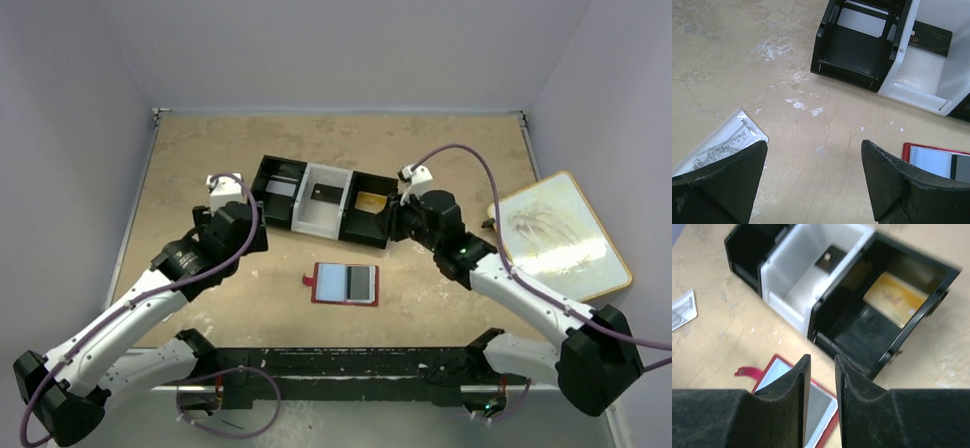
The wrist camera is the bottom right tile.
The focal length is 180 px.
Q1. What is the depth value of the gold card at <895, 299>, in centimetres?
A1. 29.5cm

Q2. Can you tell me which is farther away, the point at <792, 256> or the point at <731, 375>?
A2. The point at <731, 375>

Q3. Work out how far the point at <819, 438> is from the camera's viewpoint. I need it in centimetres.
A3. 27.9cm

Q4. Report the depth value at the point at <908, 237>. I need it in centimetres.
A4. 31.4cm

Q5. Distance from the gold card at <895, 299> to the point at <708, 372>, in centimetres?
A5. 39.6cm

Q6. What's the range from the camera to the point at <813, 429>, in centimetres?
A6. 28.7cm

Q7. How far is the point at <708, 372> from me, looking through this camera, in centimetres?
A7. 38.4cm

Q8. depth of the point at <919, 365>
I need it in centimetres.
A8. 26.5cm

